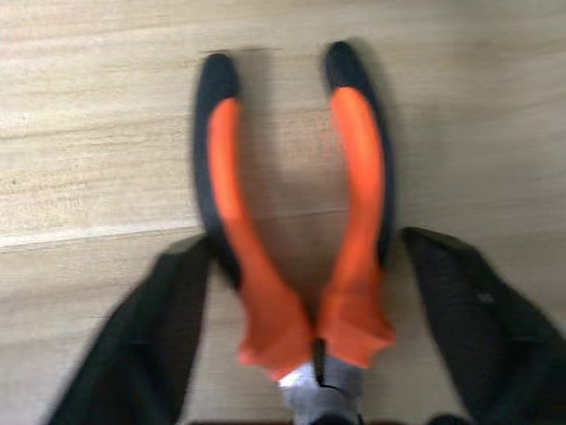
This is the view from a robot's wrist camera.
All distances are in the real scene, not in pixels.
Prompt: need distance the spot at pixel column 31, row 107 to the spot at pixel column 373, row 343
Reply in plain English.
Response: They're about 13.2 centimeters apart.

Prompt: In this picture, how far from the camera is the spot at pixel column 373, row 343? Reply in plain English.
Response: I'd say 9.1 centimeters.

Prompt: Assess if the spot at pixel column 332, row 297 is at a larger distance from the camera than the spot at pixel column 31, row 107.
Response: no

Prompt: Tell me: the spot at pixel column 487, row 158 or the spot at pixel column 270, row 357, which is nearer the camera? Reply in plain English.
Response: Should be the spot at pixel column 270, row 357.

